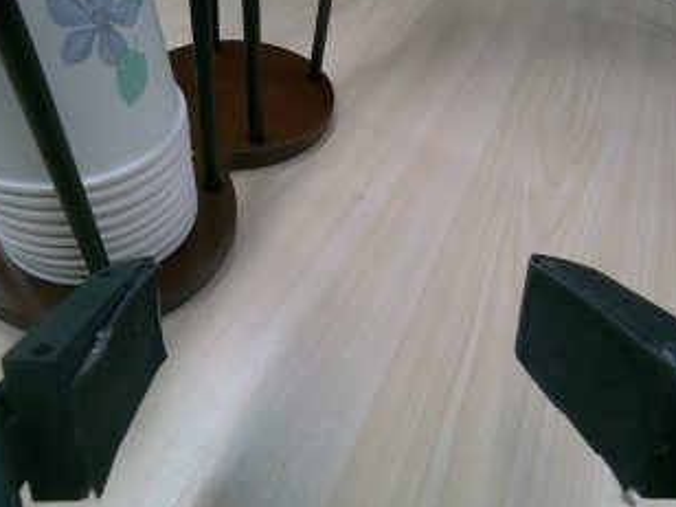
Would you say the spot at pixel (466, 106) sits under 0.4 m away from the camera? yes
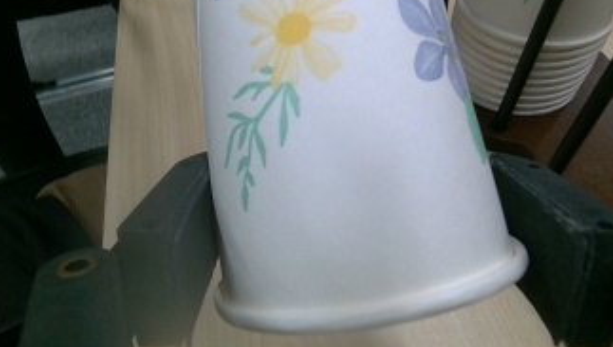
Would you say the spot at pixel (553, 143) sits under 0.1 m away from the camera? no
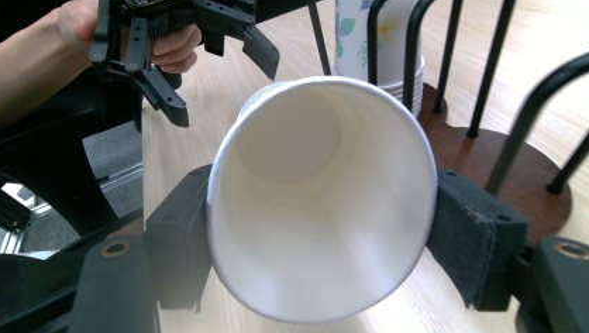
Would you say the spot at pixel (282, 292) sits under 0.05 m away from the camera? no
